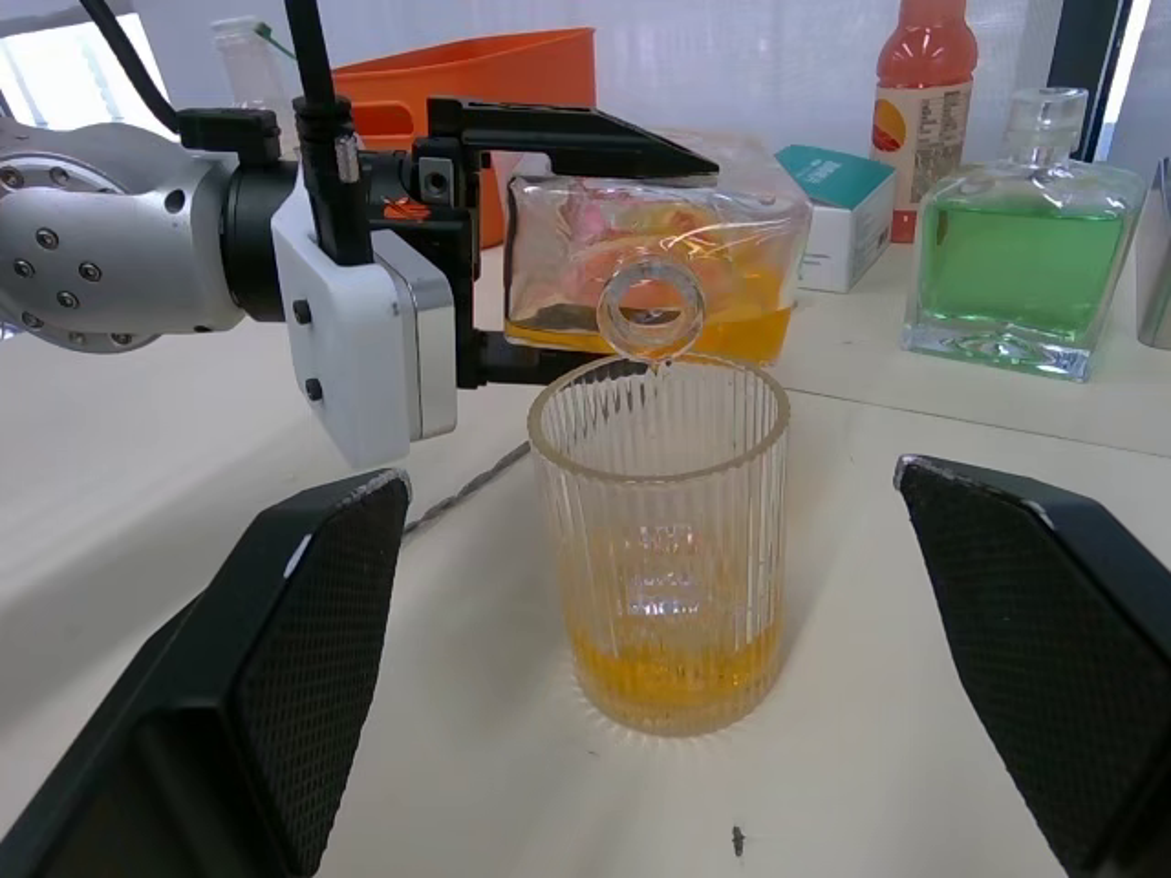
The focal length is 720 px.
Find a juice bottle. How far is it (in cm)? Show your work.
Pixel: (928, 53)
Edges: (873, 117), (964, 124)
Size in the image = sqrt((964 - 873)^2 + (124 - 117)^2) = 91 px
Physical size: about 6.0 cm
Depth = focal length * physical size / size in the image = 720 * 6.0 / 91 = 47.5 cm
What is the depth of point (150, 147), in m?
0.199
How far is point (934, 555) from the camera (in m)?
0.095
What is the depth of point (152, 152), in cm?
19.7
